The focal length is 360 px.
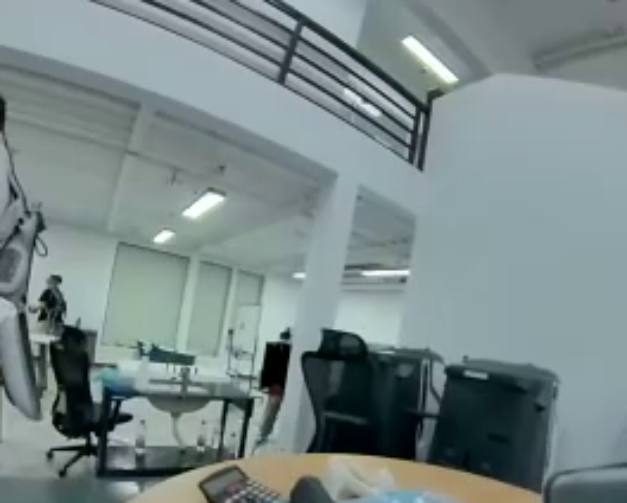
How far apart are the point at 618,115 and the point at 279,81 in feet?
8.426

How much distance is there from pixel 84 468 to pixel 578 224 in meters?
3.963

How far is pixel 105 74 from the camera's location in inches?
81.65

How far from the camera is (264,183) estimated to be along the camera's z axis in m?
3.883

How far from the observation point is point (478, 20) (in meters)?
4.323

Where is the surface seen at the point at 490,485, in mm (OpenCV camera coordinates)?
(442, 583, 705)

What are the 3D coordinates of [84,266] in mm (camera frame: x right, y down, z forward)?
(-3355, 99, 5010)

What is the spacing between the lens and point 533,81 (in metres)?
2.770

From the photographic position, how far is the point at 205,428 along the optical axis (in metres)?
2.542

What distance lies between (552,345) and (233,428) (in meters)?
2.393

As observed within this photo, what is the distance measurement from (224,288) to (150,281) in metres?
1.129

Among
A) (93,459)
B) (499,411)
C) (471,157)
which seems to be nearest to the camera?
(499,411)

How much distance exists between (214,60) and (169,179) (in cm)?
165.5

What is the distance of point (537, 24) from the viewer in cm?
415.1

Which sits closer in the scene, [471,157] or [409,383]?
[409,383]

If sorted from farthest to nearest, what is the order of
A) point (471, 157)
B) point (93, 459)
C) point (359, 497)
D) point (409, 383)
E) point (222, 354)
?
point (222, 354) > point (471, 157) > point (93, 459) > point (409, 383) > point (359, 497)

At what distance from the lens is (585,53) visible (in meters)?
4.031

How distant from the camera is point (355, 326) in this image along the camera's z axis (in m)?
5.355

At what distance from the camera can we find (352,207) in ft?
9.925

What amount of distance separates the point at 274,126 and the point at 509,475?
2.690 m

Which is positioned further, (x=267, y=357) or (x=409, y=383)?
(x=267, y=357)

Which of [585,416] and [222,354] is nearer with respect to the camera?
[585,416]

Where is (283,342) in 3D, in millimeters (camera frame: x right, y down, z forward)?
(-293, 846, 3309)
